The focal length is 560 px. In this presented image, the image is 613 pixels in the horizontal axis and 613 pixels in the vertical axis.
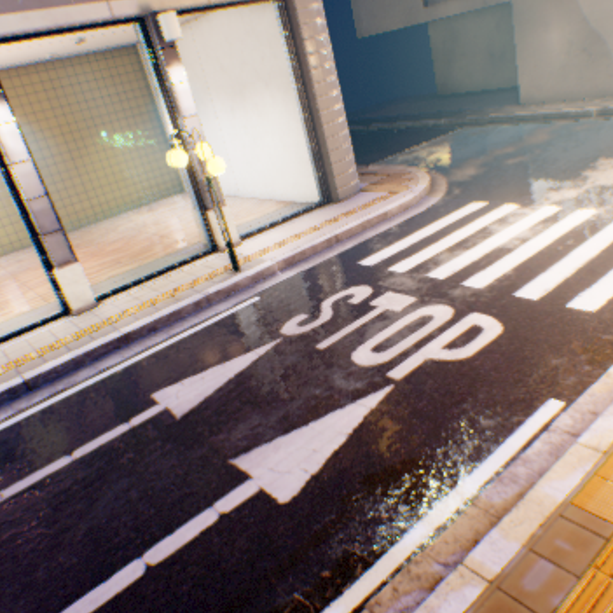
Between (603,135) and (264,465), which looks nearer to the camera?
(264,465)

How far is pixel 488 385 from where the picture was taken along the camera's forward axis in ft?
17.7

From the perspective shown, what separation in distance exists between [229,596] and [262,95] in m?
11.1

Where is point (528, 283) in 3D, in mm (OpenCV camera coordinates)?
(2914, -304, 7097)

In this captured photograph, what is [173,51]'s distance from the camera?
31.8 feet

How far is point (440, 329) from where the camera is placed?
260 inches

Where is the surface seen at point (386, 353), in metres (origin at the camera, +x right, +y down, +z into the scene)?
(0.95, 0.54, 6.41)

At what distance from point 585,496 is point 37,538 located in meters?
4.50

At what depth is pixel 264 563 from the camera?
4172mm

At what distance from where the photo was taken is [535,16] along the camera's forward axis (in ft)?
55.8

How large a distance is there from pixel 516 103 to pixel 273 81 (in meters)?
11.1

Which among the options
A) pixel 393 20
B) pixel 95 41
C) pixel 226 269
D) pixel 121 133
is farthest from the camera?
pixel 393 20

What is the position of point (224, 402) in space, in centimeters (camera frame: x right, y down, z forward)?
(-89, 106, 635)

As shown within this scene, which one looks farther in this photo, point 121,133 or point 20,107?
point 121,133

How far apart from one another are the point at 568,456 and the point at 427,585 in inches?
55.2

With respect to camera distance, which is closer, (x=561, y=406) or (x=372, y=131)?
(x=561, y=406)

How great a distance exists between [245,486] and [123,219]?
13202 mm

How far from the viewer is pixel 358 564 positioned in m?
3.93

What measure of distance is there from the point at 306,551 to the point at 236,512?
31.8 inches

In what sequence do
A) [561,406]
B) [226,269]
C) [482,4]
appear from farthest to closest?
[482,4]
[226,269]
[561,406]

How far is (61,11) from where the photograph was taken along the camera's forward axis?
8604 millimetres

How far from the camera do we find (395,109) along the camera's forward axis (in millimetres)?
25996

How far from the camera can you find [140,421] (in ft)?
21.1
